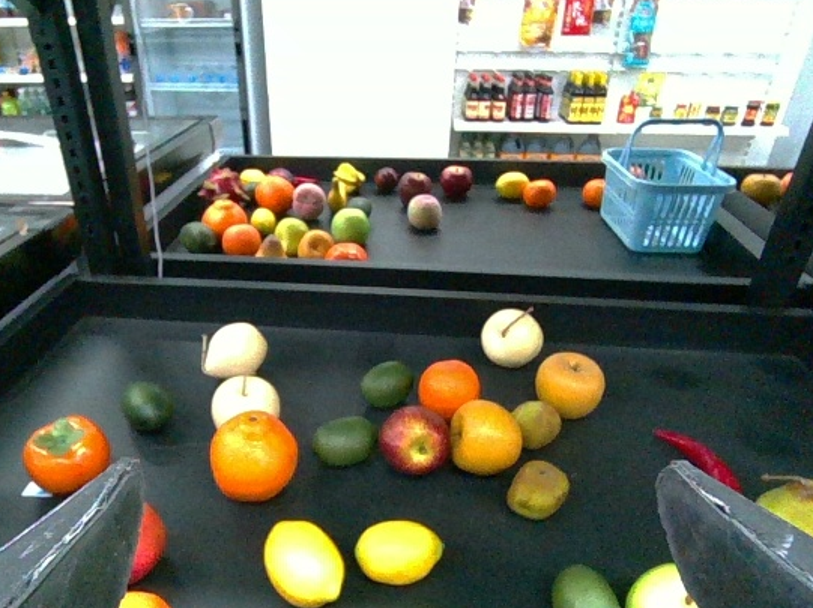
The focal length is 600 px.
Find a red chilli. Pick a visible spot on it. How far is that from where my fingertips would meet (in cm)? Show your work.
Where the fingertips would meet: pixel (394, 482), depth ~ 10.0 cm
Red chilli: pixel (699, 449), depth ~ 70.1 cm
Forward = object depth - fingertip depth = 70.1 - 10.0 = 60.1 cm
Right of the fingertips ~ 40.8 cm
Down from the fingertips ~ 9.7 cm
Distance = sqrt(forward**2 + right**2 + down**2) = sqrt(60.1**2 + 40.8**2 + 9.7**2) = 73.3 cm
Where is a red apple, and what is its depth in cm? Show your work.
Pixel: (415, 434)
Edge pixels: (379, 440), (448, 440)
Span in pixels = 448 - 379 = 69 px
True span ~ 7.8 cm
Distance = focal length * true span / span in pixels = 600 * 7.8 / 69 = 67.8 cm
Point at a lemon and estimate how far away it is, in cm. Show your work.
Pixel: (395, 551)
Edge pixels: (355, 552), (442, 552)
Span in pixels = 442 - 355 = 87 px
True span ~ 8.4 cm
Distance = focal length * true span / span in pixels = 600 * 8.4 / 87 = 57.9 cm
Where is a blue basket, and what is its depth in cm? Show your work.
Pixel: (658, 209)
Edge pixels: (606, 186), (734, 186)
Span in pixels = 734 - 606 = 128 px
True span ~ 29.8 cm
Distance = focal length * true span / span in pixels = 600 * 29.8 / 128 = 139.7 cm
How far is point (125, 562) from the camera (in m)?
0.094
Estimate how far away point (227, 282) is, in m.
1.002
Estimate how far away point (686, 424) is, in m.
0.780
